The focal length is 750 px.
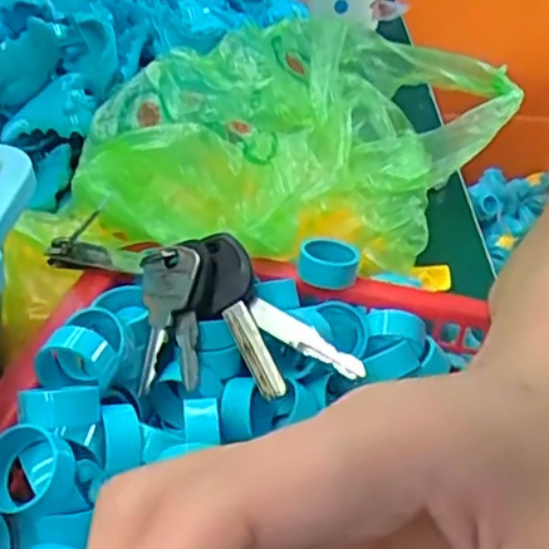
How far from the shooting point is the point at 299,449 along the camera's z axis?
0.129 metres

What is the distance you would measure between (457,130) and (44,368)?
0.293 metres

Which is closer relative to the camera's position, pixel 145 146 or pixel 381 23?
pixel 145 146

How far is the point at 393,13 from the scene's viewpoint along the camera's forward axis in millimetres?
781

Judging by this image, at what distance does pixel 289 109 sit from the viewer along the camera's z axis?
417mm

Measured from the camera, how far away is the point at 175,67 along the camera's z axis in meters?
0.421

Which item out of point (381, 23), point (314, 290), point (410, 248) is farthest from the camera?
point (381, 23)

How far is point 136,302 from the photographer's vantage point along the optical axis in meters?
0.283

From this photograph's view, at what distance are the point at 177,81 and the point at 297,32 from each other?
0.245 ft

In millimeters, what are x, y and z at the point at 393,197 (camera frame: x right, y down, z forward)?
(64, -41, 400)

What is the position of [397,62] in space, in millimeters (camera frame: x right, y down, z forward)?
(78, -134, 474)

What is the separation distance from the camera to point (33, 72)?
0.462m

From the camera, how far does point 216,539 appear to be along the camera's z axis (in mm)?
115

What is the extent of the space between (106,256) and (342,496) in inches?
7.48

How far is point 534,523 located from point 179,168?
0.691ft

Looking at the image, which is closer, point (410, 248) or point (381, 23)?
point (410, 248)

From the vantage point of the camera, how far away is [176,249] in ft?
0.877

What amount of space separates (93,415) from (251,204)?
0.385 ft

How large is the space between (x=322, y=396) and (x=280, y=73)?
0.693 ft

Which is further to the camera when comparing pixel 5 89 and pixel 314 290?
pixel 5 89

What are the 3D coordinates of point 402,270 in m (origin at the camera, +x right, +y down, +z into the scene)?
(0.067, -0.002, 0.394)

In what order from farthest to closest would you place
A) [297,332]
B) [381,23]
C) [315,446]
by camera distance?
[381,23] > [297,332] > [315,446]

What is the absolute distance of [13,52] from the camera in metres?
0.444
